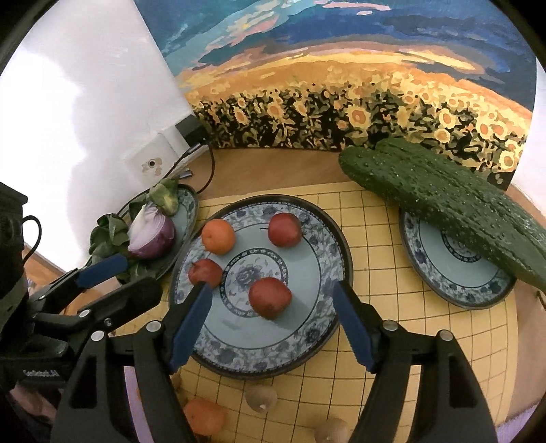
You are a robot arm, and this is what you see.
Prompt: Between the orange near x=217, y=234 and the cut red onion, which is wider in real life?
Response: The cut red onion.

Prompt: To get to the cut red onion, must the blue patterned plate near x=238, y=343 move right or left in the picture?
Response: Left.

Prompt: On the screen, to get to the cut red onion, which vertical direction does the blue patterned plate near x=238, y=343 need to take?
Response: Up.

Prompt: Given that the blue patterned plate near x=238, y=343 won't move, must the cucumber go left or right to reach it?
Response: Left.

